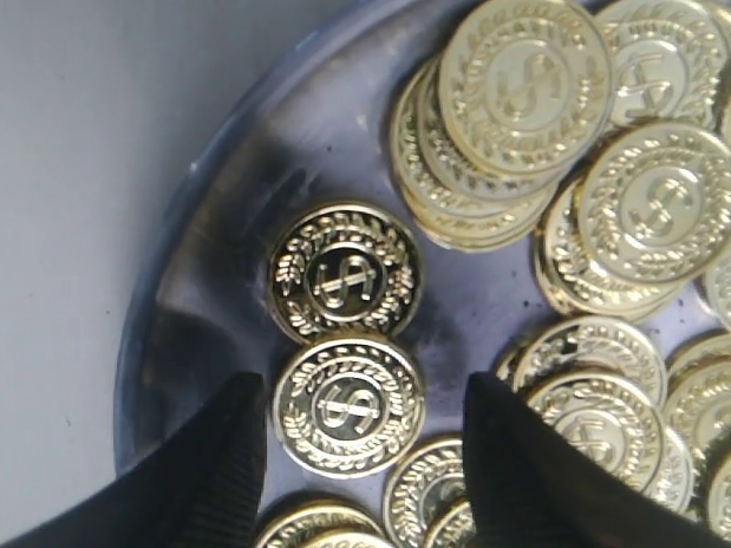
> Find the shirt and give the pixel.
No shirt in view, so I can't say.
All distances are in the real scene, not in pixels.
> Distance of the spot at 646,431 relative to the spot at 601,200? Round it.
5 cm.
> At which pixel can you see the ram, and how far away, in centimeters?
No ram in view, so I can't say.
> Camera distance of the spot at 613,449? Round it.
13 cm.
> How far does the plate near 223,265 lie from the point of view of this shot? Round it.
12 cm.
